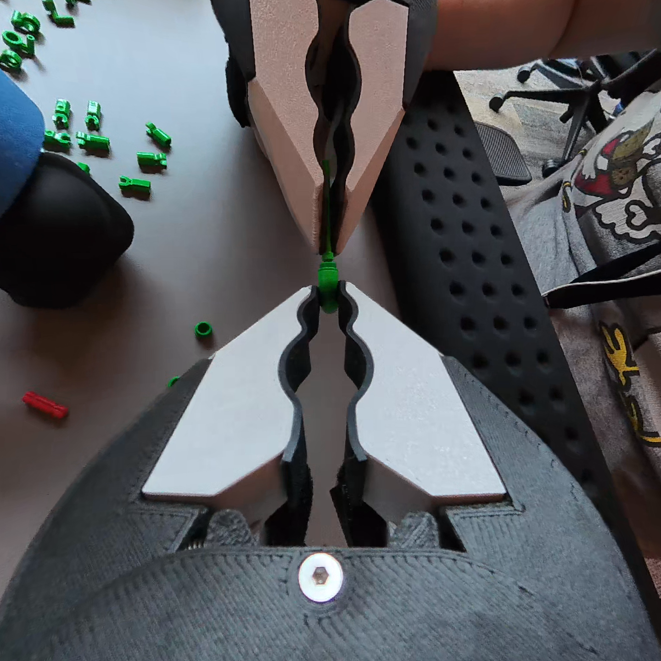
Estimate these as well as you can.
nearer to lens (the spot at 57,106 / the spot at 457,491) = the spot at 457,491
the spot at 87,556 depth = 58 mm
measured depth of the spot at 191,79 = 223 mm
nearest to cam (the spot at 493,468|the spot at 36,497) = the spot at 493,468
the spot at 599,65 depth value = 1415 mm
